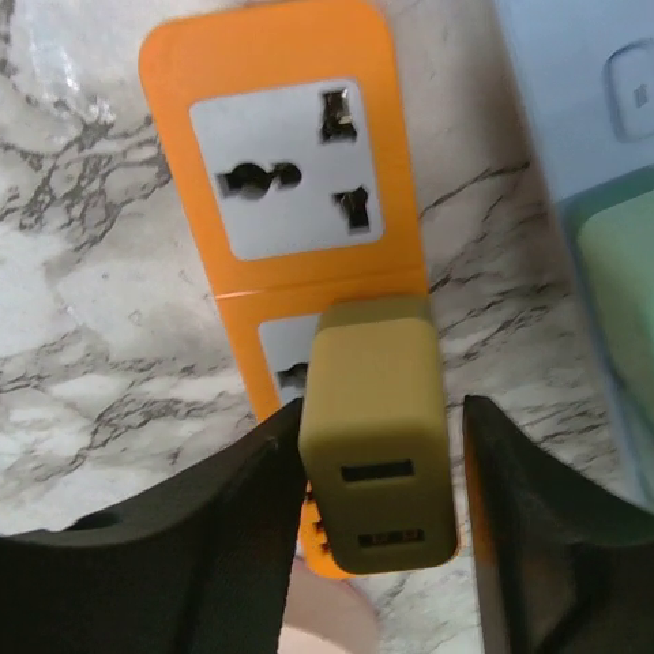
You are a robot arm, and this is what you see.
Tell me how long the olive plug @ (378,436) is, end to end. [mm] Number only. 57
The olive plug @ (378,436) width? [mm] Number only. 26
distance from the olive plug @ (378,436) to the orange power strip @ (289,164)? [mm] Number only. 60
